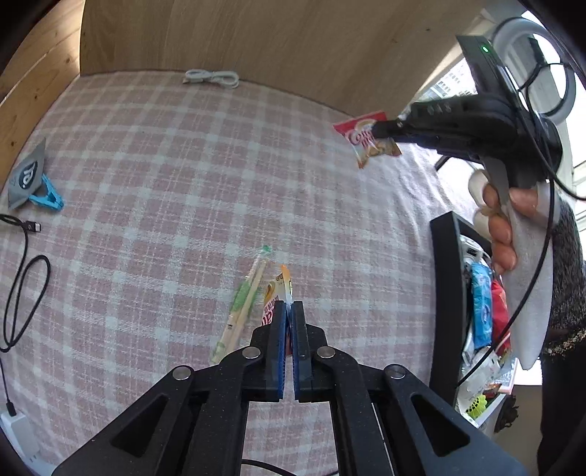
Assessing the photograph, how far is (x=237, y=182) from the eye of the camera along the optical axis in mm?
227

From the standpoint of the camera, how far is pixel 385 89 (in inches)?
11.06

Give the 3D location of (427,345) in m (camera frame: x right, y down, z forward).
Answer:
(0.192, 0.138, 0.252)

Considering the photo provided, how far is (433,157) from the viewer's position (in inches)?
16.81

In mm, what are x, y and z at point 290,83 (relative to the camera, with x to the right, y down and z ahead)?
(0, -259, 289)

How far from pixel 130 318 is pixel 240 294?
103mm

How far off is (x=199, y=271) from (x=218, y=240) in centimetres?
3.4

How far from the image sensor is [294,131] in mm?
281

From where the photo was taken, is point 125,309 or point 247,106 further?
point 247,106

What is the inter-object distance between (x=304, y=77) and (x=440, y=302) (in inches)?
15.64

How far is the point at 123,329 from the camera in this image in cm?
14.5

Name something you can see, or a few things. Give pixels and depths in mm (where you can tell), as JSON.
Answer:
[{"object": "pink plaid tablecloth", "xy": [165, 176], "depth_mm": 200}, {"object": "blue clip", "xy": [54, 198]}, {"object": "black cable", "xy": [22, 278]}, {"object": "coiled white cable", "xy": [212, 78]}]

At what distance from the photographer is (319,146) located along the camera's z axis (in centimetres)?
28.8

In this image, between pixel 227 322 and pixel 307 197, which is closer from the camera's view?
pixel 227 322

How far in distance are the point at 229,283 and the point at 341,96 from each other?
13.12 inches

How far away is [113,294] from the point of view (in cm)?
15.0

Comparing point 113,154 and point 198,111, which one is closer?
point 113,154

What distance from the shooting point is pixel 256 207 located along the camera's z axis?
226 mm
